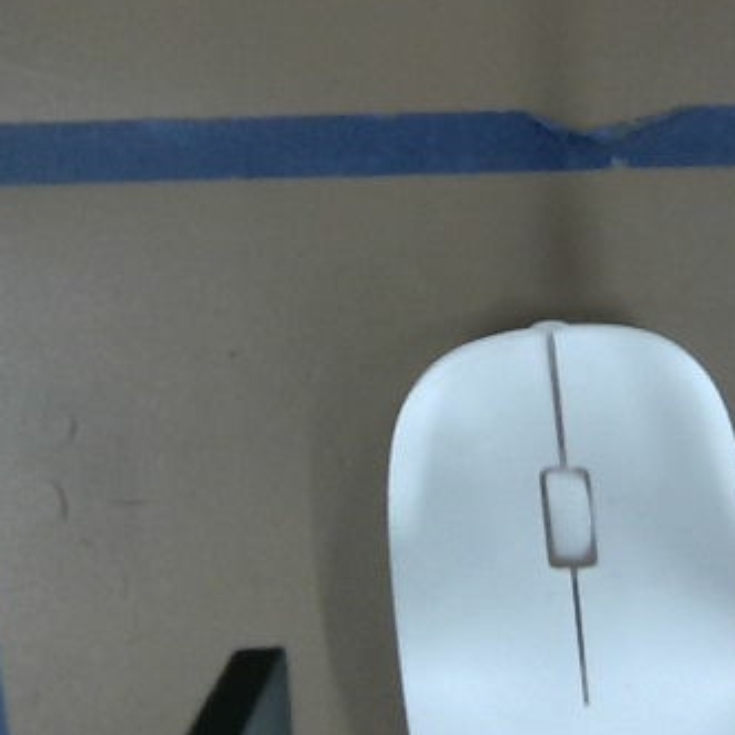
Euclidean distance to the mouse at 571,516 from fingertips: 2.3 centimeters
